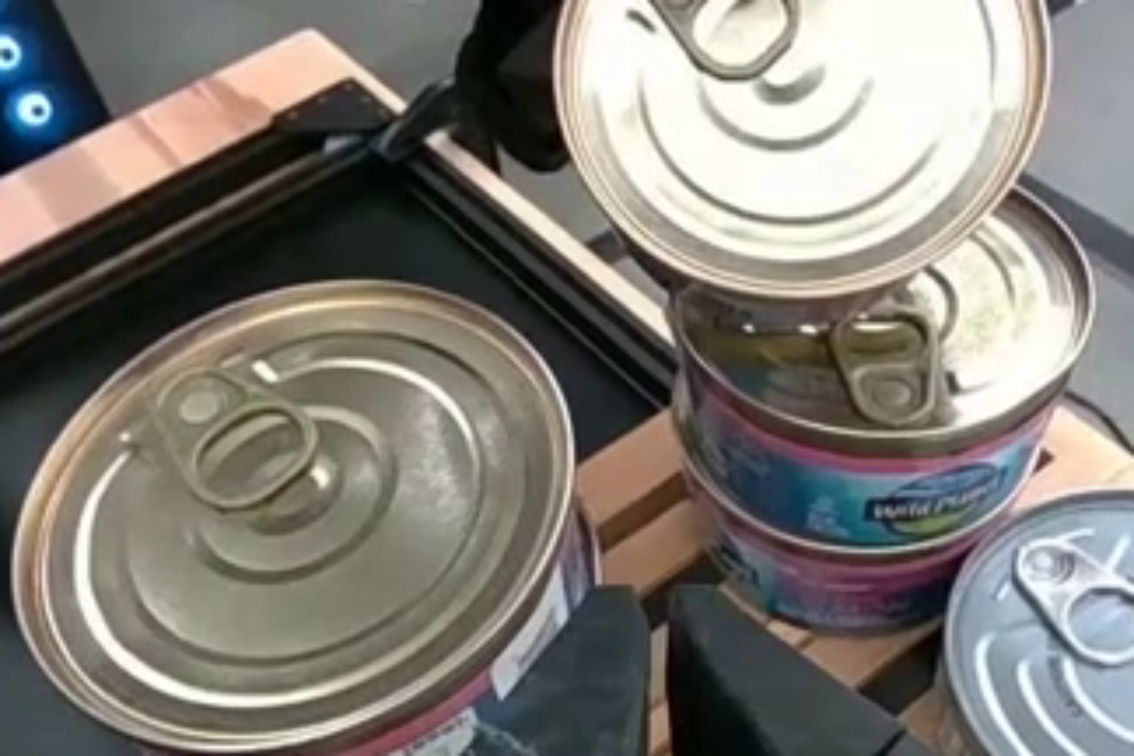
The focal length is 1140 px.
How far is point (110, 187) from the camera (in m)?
0.73
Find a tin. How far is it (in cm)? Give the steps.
Location: (869, 418)
Endpoints: (692, 452), (1085, 336)
Span in pixels = √((1085 - 692)² + (452 - 336)²) = 410 px
True span ≈ 8.2 cm
Depth = focal length · true span / span in pixels = 1140 · 8.2 / 410 = 22.8 cm
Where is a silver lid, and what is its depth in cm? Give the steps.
Location: (925, 372)
Endpoints: (736, 391), (1089, 290)
Span in pixels = √((1089 - 736)² + (391 - 290)²) = 367 px
True span ≈ 7.5 cm
Depth = focal length · true span / span in pixels = 1140 · 7.5 / 367 = 23.3 cm
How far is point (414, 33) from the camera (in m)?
2.35
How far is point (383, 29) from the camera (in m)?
2.38
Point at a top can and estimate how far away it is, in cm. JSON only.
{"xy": [799, 89], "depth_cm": 19.1}
